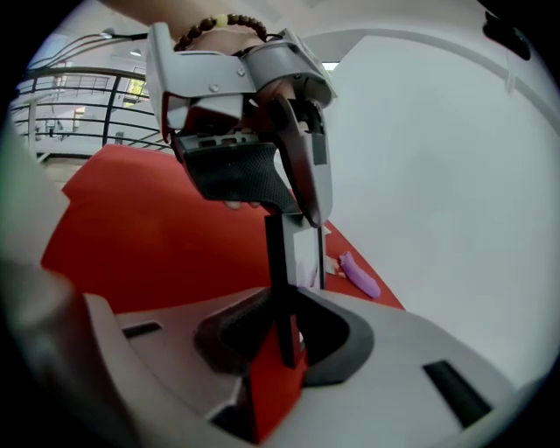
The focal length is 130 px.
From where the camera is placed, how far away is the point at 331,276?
0.929 ft

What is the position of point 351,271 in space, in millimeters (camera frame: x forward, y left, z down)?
(306, -176, 125)

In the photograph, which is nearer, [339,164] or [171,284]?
[171,284]

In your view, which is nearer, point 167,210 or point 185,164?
point 185,164

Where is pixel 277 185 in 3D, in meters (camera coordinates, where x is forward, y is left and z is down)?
(0.138, 0.005, -0.040)

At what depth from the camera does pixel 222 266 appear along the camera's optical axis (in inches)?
6.43

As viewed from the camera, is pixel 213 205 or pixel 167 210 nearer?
pixel 167 210

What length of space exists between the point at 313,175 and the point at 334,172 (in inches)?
23.06

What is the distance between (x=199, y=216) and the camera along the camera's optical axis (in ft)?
0.664

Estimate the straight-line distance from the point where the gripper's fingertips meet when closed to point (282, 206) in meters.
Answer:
0.077

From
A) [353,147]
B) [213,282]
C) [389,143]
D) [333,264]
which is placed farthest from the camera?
[353,147]

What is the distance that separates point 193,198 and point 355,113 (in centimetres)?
80.9

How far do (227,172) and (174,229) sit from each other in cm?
12.2

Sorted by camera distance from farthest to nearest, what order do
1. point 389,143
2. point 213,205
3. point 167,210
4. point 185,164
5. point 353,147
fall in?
point 353,147 > point 389,143 > point 213,205 > point 167,210 > point 185,164

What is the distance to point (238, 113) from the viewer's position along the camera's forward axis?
84 millimetres

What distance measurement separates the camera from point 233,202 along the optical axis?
0.121 m

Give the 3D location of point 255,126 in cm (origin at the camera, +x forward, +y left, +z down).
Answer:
(11.3, 2.6, -9.6)

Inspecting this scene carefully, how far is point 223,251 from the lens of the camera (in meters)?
0.182

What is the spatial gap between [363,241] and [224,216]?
0.535 m

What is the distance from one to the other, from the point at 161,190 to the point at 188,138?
160 mm

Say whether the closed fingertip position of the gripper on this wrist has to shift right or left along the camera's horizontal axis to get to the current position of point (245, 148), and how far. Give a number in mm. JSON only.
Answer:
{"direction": "left", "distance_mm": 30}

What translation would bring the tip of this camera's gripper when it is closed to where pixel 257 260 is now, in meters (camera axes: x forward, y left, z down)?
(0.100, 0.033, 0.007)

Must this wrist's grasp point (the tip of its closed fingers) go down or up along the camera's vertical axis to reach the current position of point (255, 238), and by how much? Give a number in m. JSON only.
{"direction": "up", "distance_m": 0.024}

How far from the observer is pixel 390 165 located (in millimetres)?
432

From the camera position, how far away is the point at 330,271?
0.293 m

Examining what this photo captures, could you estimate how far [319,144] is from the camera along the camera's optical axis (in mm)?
106

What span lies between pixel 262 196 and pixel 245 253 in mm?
112
